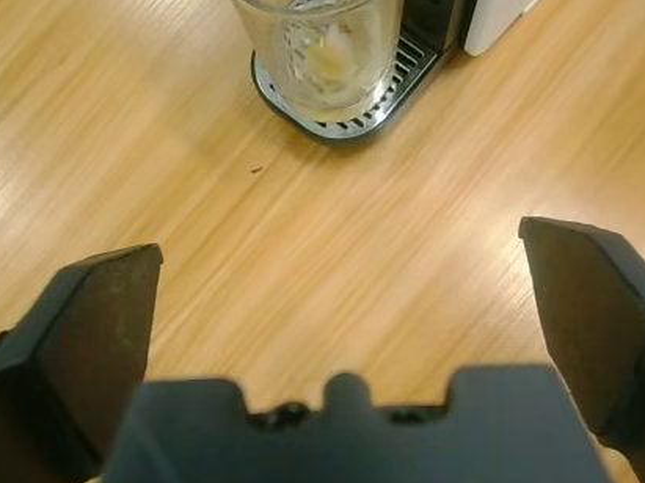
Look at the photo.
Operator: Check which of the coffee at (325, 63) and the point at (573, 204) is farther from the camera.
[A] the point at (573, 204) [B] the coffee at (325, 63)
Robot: A
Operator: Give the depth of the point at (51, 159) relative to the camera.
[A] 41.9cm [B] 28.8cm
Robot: B
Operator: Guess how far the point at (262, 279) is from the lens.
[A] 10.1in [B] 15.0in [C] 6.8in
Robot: A
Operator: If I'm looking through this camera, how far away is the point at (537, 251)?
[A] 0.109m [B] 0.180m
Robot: A
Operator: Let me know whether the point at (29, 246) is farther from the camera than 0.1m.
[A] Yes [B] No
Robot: A
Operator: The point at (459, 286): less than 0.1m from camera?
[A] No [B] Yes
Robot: A
